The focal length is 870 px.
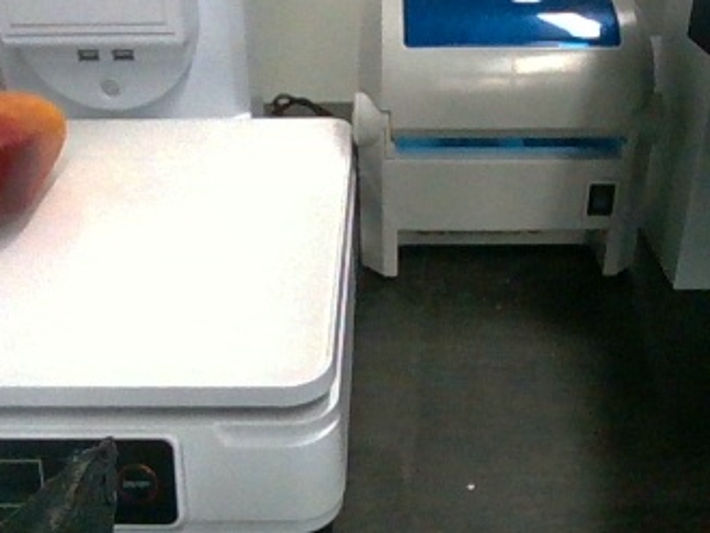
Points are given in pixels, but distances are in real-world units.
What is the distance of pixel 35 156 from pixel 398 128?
0.201 m

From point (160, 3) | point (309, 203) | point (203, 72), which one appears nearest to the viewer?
point (309, 203)

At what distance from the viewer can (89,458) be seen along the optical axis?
0.310ft

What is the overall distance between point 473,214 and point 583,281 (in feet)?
0.287

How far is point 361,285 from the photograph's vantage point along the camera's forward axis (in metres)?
0.559

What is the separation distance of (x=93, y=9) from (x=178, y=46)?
58mm

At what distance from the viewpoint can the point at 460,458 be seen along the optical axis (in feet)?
1.371

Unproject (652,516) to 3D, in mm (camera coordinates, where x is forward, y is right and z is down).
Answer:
(382, 133, 112)

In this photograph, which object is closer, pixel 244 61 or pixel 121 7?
pixel 121 7

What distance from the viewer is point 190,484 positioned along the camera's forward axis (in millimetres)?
339

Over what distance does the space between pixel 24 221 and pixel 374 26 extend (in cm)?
23.1

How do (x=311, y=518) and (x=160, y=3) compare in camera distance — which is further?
(x=160, y=3)

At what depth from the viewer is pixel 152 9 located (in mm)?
577

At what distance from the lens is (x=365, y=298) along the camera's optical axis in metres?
0.547

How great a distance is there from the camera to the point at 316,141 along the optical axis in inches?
21.12

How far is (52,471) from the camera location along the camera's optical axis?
0.334m

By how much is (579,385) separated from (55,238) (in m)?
0.282

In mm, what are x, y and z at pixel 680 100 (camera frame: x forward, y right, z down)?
(522, 198, -101)

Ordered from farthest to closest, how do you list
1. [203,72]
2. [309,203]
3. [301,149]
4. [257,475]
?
[203,72]
[301,149]
[309,203]
[257,475]

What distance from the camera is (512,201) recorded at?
53.5cm

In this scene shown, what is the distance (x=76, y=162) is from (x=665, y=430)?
14.14 inches

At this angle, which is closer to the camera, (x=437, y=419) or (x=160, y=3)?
(x=437, y=419)

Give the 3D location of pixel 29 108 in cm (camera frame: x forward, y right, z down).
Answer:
(45.1, -16.7, -8.1)
